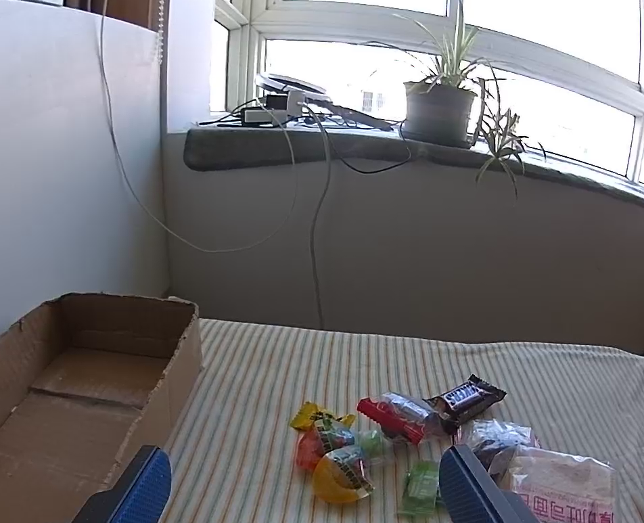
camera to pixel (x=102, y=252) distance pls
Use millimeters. around 544 millimetres
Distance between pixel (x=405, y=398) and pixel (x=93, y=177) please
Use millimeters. around 484 millimetres
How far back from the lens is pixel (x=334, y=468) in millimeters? around 248 millimetres
